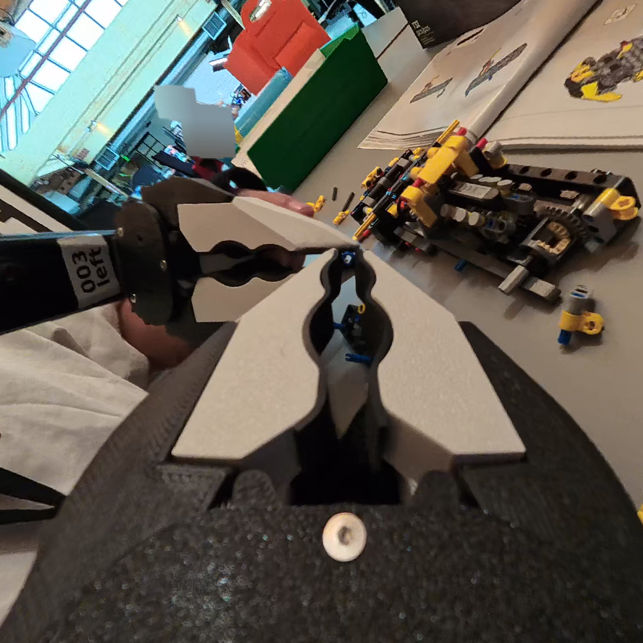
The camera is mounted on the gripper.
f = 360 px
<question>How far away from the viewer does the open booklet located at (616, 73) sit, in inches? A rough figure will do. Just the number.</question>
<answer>8</answer>
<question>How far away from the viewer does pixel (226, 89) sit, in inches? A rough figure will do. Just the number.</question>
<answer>179</answer>
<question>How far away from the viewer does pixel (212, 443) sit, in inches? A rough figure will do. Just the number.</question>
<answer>3</answer>
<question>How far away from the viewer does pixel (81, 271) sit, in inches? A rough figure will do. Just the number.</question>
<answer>8</answer>
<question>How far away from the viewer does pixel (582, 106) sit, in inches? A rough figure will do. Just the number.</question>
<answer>9</answer>
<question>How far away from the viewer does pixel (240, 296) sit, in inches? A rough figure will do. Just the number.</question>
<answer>7</answer>
